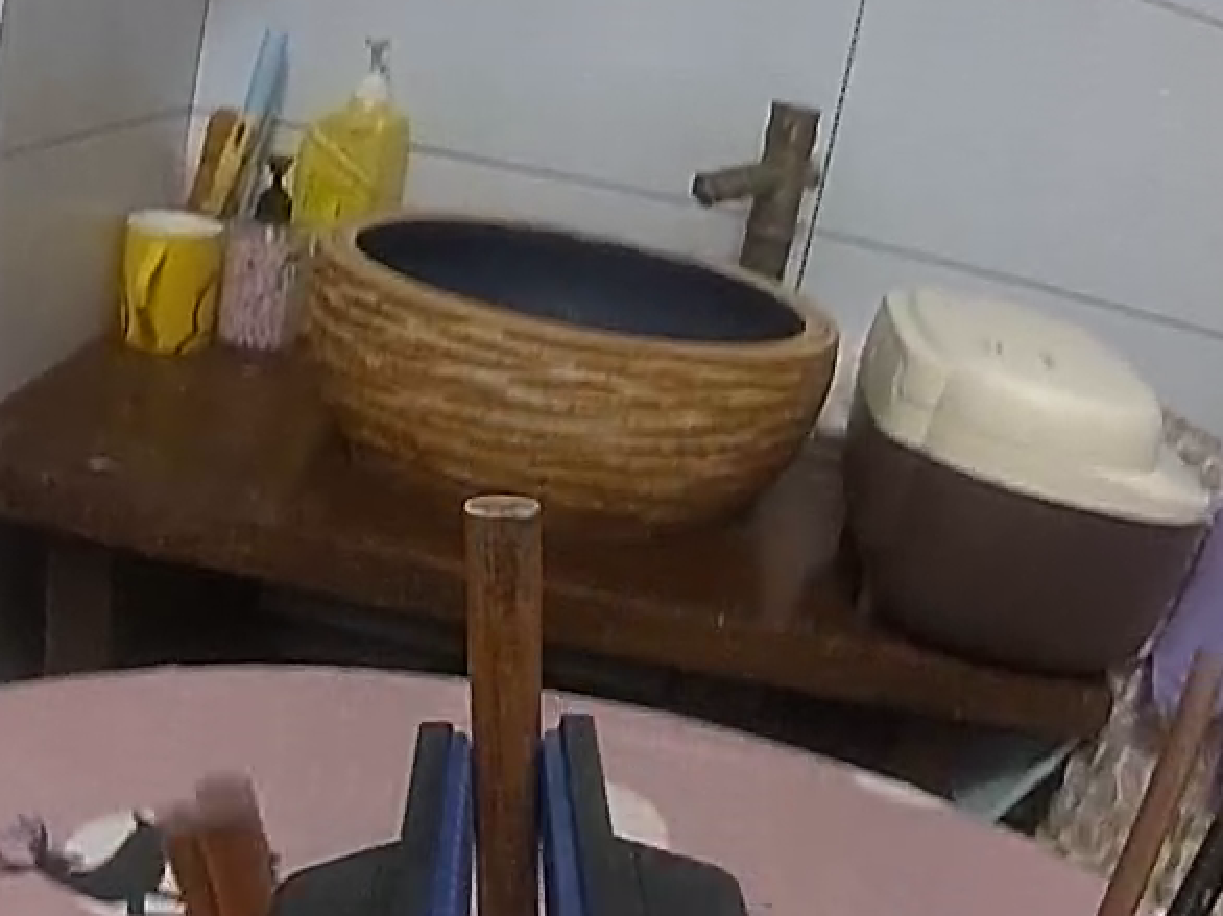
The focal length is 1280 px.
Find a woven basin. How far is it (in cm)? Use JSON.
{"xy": [581, 372], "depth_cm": 76.1}
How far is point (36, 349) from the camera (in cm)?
93.5
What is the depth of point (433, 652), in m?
0.86
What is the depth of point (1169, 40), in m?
1.06
